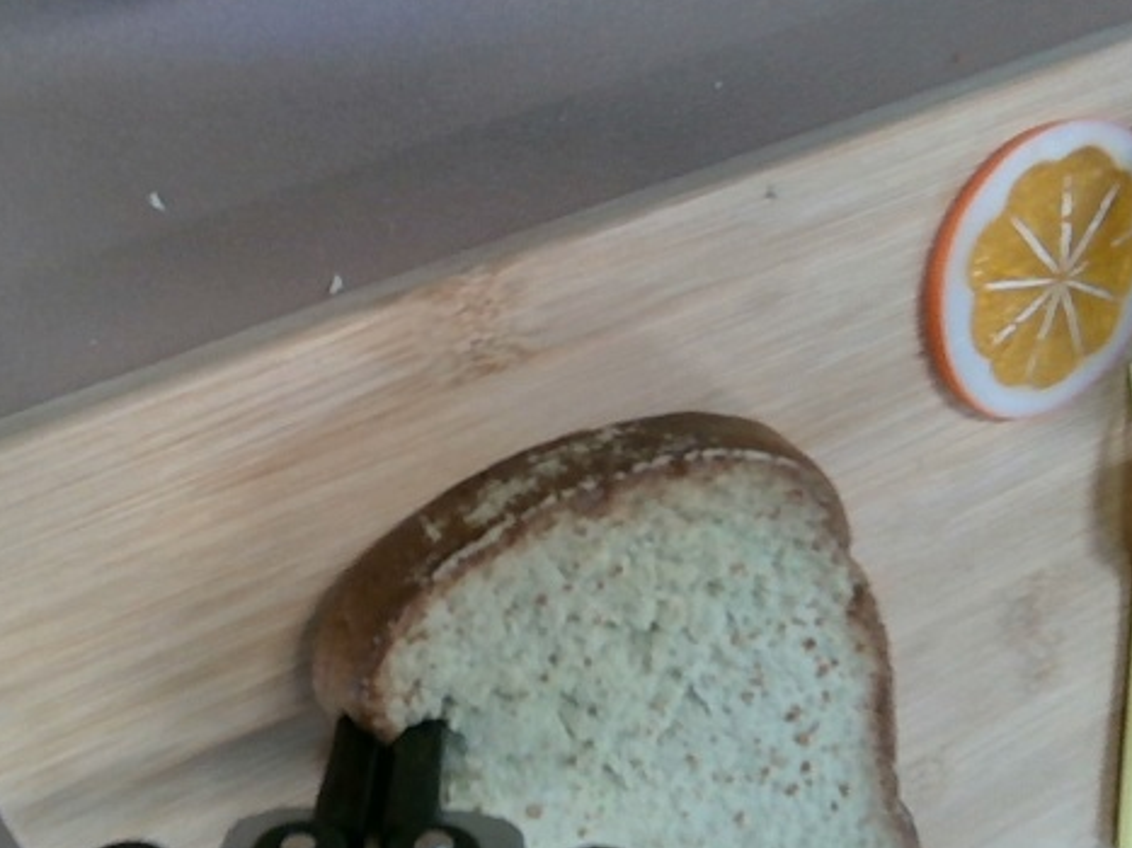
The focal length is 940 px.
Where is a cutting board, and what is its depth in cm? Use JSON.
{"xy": [93, 575], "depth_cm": 14.4}
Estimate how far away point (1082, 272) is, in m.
0.183
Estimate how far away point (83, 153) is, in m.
0.138
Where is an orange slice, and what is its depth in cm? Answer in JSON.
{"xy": [1050, 238], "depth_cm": 17.8}
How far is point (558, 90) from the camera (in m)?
0.158
